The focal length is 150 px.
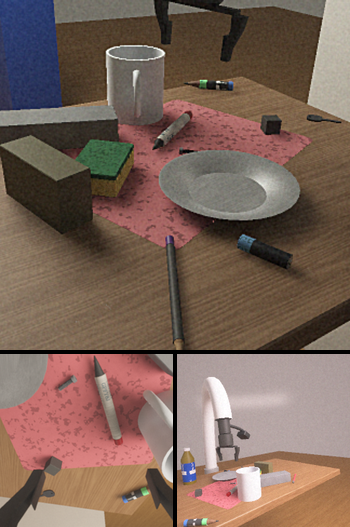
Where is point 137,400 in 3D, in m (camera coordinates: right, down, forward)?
(0.074, -0.058, 0.218)

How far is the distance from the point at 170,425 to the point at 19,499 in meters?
0.145

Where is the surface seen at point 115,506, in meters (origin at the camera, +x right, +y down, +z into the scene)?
(0.074, 0.168, 0.381)

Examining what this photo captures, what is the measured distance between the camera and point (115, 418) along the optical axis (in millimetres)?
221

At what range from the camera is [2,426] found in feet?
0.807

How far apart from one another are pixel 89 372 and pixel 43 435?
12.3 cm

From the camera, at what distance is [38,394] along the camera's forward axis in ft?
0.706

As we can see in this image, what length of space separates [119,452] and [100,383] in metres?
0.133

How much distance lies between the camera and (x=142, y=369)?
193mm

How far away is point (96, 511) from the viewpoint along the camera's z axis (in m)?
0.629

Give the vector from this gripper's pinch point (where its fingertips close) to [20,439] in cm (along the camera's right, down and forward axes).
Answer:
(-11.8, -3.0, 13.0)

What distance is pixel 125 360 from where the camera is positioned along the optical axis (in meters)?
0.188

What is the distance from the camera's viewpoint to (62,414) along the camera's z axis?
23.2 centimetres

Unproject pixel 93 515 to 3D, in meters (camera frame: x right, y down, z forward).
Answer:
(0.029, 0.304, 0.611)

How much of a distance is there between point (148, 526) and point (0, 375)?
2.470 m

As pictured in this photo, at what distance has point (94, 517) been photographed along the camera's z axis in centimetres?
60.7

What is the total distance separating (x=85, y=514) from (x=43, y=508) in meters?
0.165

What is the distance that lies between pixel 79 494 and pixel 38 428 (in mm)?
188

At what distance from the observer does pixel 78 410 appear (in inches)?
9.00
